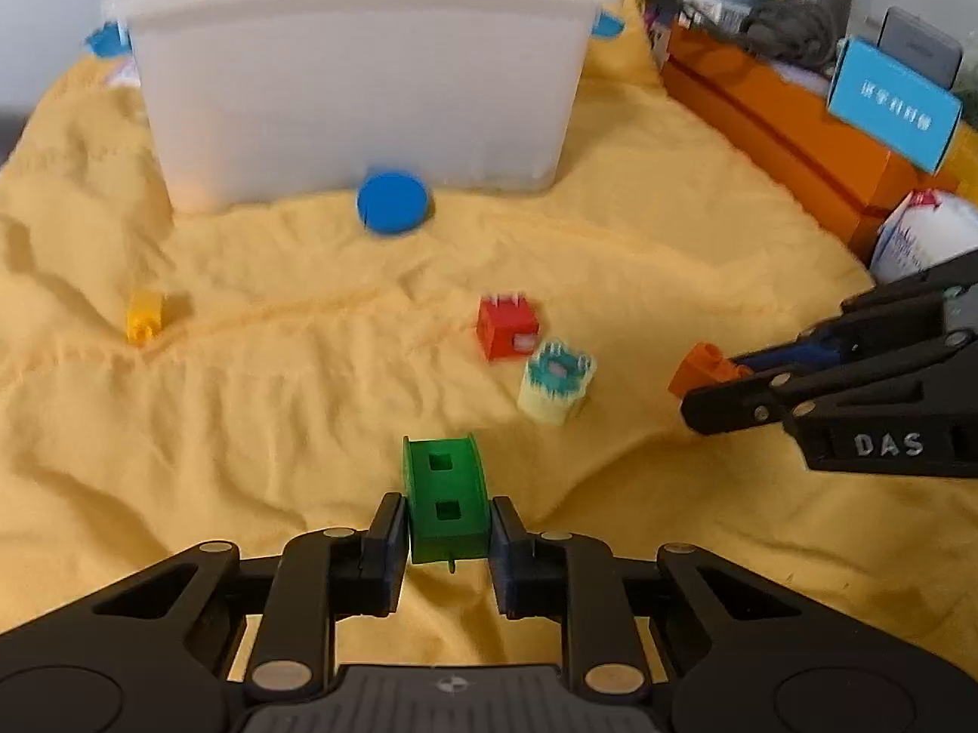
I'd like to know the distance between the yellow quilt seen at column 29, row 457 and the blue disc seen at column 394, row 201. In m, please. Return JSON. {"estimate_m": 0.221}
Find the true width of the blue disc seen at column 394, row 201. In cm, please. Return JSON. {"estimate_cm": 4.0}
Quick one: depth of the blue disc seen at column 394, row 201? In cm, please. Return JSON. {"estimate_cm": 29.4}
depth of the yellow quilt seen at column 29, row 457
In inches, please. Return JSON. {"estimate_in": 6.9}
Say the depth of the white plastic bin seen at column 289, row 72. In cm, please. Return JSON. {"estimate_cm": 24.5}
